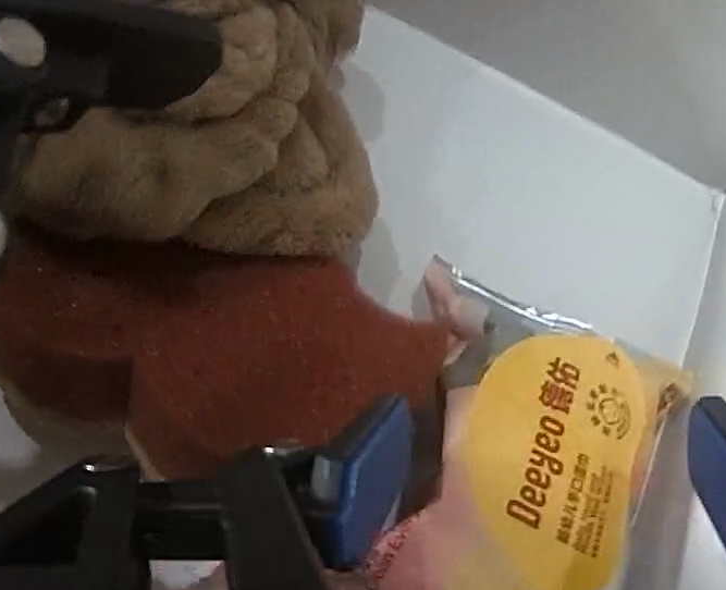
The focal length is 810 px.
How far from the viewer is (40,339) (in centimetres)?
17.8

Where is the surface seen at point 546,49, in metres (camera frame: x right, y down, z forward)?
(0.065, -0.089, 0.280)

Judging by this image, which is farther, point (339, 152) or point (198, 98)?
point (339, 152)

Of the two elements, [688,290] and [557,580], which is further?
[688,290]

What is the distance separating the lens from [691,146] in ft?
0.93

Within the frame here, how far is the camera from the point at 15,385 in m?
0.18

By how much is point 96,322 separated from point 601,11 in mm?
187

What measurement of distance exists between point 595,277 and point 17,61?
0.702 ft

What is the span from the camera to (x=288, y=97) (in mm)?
204

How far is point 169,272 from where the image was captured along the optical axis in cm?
19.8

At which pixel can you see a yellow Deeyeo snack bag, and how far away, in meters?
[565, 467], 0.184 meters

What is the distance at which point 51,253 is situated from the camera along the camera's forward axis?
18.9 cm

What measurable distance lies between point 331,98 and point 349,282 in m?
0.05

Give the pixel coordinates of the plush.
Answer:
[205,97]

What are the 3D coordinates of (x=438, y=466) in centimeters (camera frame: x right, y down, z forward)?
(1.6, 3.8, 17.9)

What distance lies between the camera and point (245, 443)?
0.581 ft

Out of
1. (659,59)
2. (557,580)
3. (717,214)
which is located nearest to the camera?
(557,580)

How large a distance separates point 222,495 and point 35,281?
115 mm

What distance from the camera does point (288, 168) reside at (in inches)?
8.07
